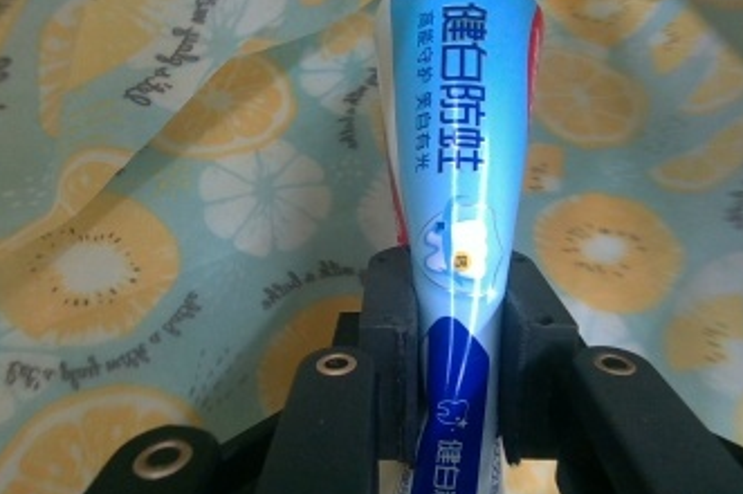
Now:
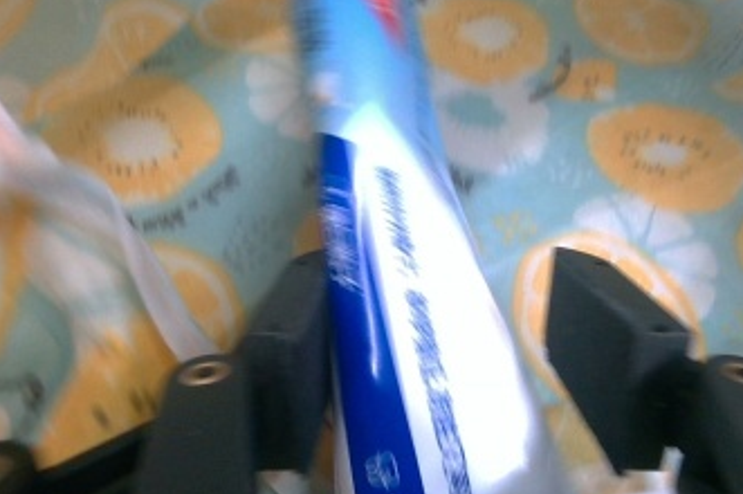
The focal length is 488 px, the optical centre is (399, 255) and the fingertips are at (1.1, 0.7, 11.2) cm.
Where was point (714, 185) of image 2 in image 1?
[649, 282]
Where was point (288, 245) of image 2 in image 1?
[252, 378]
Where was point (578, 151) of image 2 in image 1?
[526, 248]
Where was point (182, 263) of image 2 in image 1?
[151, 405]
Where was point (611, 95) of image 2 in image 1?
[558, 184]
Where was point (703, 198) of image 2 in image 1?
[638, 297]
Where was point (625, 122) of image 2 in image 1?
[569, 216]
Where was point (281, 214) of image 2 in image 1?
[244, 341]
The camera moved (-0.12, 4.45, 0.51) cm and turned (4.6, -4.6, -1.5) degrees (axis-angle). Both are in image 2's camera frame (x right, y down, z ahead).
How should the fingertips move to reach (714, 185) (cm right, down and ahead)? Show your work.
Match in image 1: (649, 282)
Lens distortion: small
Without the rotation = (649, 282) rotated by (-4.6, 4.6, 1.5) degrees = (702, 331)
Shift in y = 331 - 185 = 146 px
Pixels from centre = 331 - 255 = 76 px
Depth = (focal length * move down - pixels from centre * move ahead) / shift = (488 * 4.45 - 76 * 0.51) / 146 = (2171.6 - 38.76) / 146 = 2132.84 / 146 = 14.6 cm
Right of the camera ~ 9.6 cm
Down from the camera ~ -2.1 cm
Offset = (right, down, depth) - fingertips = (9.6, -2.1, 14.6) - (1.1, 0.7, 11.2) = (8.5, -2.8, 3.4) cm
Between the fingers? no
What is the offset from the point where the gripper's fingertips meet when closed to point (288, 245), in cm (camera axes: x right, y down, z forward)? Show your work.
Match in image 1: (252, 378)
Lens distortion: small
Without the rotation = (252, 378) rotated by (-4.6, 4.6, 1.5) degrees = (287, 414)
Shift in y = 414 - 245 = 169 px
Pixels from centre = 414 - 255 = 159 px
Depth = (focal length * move down - pixels from centre * move ahead) / shift = (488 * 4.45 - 159 * 0.51) / 169 = (2171.6 - 81.09) / 169 = 2090.51 / 169 = 12.4 cm
Right of the camera = (x - centre x) * depth / focal length = (288 - 399) * 12.4 / 488 = -2.8 cm
Down from the camera = (y - centre y) * depth / focal length = (245 - 255) * 12.4 / 488 = -0.3 cm
Offset = (right, down, depth) - fingertips = (-2.8, -0.3, 12.4) - (1.1, 0.7, 11.2) = (-3.9, -1.0, 1.2) cm
Between the fingers? maybe
